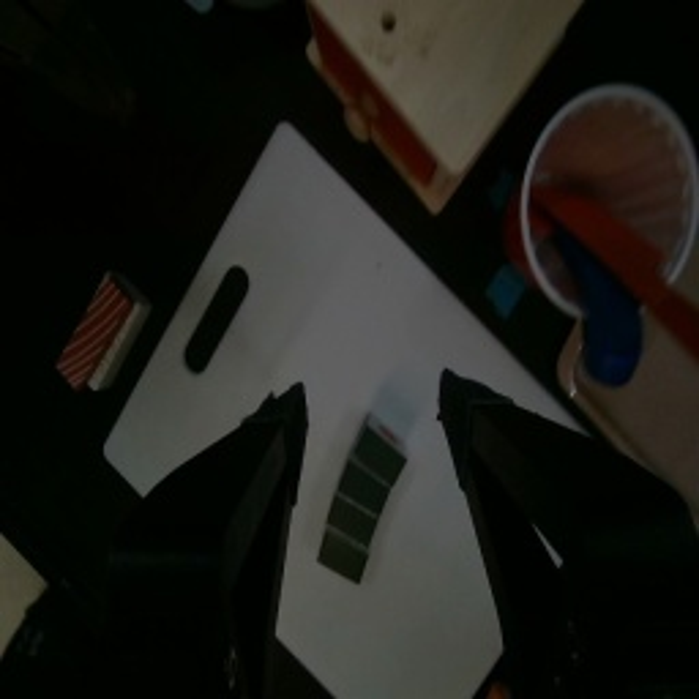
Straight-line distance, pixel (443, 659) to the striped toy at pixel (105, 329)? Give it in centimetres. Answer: 34.4 cm
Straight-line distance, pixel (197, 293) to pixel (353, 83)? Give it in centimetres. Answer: 17.5 cm
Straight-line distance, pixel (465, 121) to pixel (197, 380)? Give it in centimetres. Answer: 25.1 cm
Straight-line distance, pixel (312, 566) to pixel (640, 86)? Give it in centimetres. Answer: 38.4 cm
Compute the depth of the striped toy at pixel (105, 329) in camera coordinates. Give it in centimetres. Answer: 33.5 cm
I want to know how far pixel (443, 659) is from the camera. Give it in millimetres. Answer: 358 mm
